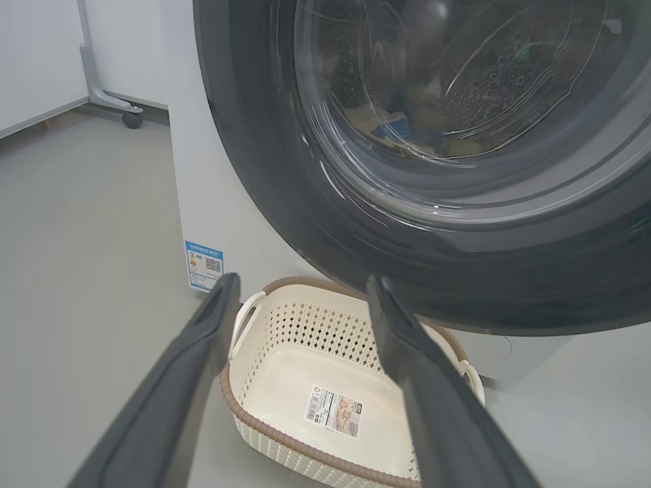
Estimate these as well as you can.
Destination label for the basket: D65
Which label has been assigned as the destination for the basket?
The destination label assigned to the basket is D65.
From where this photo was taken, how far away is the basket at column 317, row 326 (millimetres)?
The camera is 541 mm from the basket at column 317, row 326.
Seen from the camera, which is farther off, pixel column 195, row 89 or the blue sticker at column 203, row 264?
The blue sticker at column 203, row 264 is further away.
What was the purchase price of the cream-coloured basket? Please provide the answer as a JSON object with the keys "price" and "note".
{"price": null, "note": "The purchase price of the basket cannot be determined from the photo."}
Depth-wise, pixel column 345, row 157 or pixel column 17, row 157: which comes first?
The closer one is pixel column 345, row 157.
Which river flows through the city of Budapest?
The Danube
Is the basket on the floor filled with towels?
No, the basket does not contain any towels.
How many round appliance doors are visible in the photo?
One round door
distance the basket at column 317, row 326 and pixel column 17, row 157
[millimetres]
The distance is about 980 mm.
